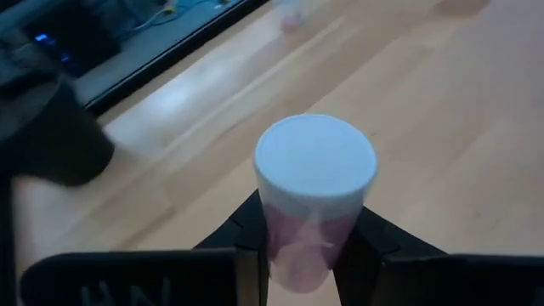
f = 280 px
How wide do my fingers need to spread to hold the white cap?
Answer: 26 mm
Can you tell how far the white cap is from the camera?
Answer: 55 mm
